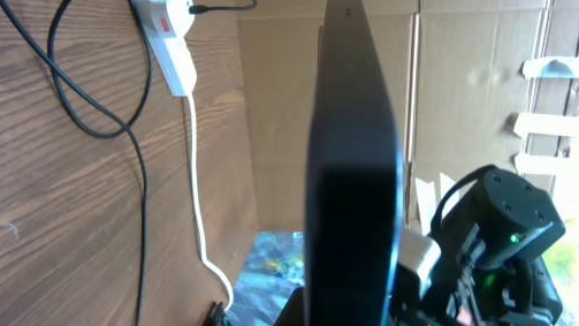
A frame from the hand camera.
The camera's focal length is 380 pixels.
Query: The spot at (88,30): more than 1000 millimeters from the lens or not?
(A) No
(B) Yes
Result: (A) No
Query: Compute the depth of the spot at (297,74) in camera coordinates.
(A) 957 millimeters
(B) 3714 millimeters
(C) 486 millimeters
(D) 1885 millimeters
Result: (A) 957 millimeters
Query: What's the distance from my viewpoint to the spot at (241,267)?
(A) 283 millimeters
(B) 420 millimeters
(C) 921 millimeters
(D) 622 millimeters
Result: (C) 921 millimeters
